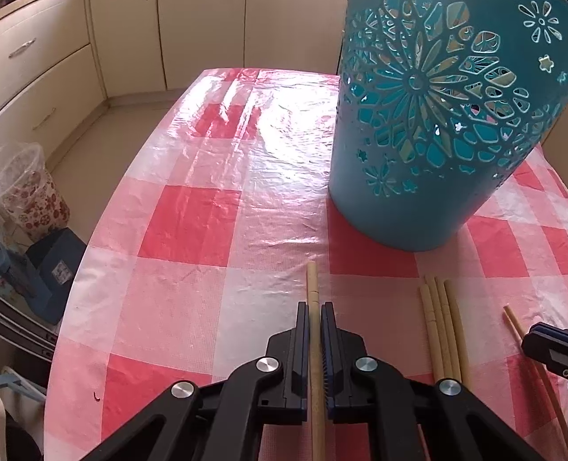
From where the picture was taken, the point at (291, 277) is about 14 cm away.
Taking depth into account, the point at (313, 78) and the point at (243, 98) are 10 cm apart.
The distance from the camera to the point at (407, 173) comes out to 11 cm.
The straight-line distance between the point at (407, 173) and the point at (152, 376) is 15 cm.
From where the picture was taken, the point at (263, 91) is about 26 cm away.
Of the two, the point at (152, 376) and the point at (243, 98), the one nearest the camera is the point at (152, 376).
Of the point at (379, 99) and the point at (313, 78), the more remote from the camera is the point at (313, 78).
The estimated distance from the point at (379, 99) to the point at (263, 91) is 20 cm.
